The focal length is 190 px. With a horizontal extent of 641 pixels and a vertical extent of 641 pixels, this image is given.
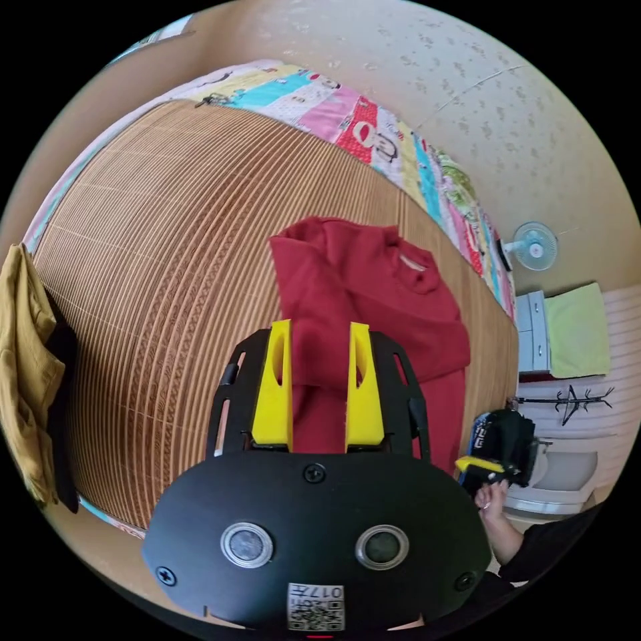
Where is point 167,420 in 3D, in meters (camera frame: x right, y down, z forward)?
(-0.210, 0.126, 0.181)

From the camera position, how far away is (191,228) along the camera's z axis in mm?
218

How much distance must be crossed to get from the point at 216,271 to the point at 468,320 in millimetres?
728

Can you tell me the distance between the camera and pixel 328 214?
1.079 ft

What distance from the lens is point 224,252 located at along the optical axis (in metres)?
0.240

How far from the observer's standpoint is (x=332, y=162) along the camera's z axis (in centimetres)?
35.0

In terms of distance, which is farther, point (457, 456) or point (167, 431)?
point (457, 456)

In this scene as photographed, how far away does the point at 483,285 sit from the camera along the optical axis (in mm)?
673

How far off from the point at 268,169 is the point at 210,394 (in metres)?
0.402

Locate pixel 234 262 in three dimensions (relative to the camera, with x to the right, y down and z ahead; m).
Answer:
(-0.129, -0.092, 0.246)

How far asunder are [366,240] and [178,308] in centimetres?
34.1

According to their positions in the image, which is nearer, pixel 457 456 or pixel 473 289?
pixel 457 456

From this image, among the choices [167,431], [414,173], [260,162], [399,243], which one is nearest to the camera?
[167,431]

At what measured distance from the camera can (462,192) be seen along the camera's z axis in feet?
2.316

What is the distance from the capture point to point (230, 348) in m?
0.234

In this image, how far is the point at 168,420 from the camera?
0.181 meters

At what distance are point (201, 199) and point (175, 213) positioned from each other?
0.048m

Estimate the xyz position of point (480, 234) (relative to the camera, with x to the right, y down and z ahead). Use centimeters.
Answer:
(94.4, -55.5, 81.3)

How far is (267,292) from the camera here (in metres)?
0.265

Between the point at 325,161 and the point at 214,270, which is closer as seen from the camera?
the point at 214,270

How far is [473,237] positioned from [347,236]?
89.9 centimetres

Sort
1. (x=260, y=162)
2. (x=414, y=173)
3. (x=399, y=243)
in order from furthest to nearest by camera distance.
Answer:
1. (x=414, y=173)
2. (x=399, y=243)
3. (x=260, y=162)

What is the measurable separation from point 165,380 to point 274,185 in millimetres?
362
